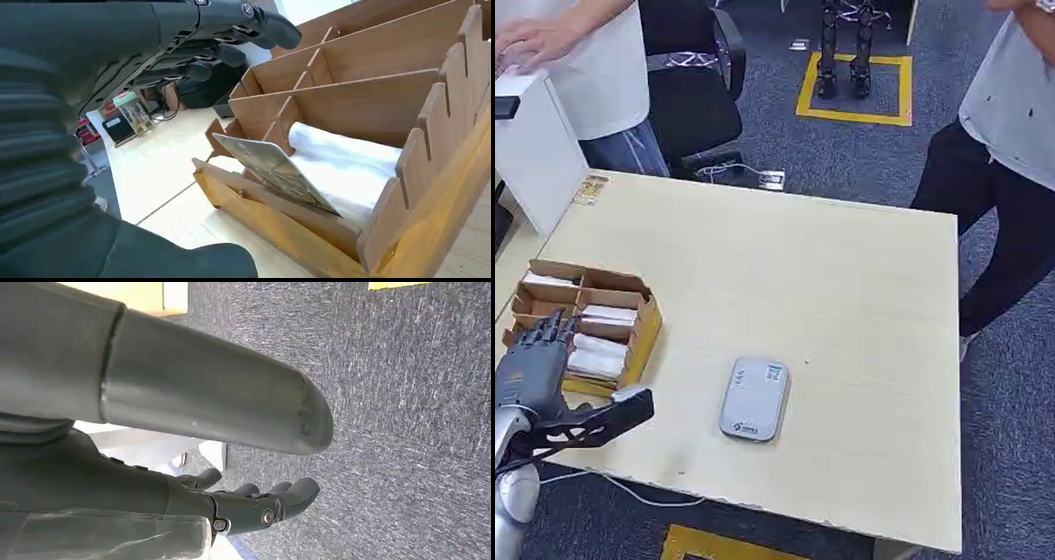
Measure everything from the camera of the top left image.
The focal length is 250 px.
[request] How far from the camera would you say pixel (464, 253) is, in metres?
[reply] 0.144 m.
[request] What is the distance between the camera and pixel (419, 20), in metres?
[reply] 0.153 m.
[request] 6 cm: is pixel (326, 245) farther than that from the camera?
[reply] Yes.
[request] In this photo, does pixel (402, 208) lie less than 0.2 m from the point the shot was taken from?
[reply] Yes.
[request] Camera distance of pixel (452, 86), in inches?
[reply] 4.8 in.
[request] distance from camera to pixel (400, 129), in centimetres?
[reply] 15.2 cm.
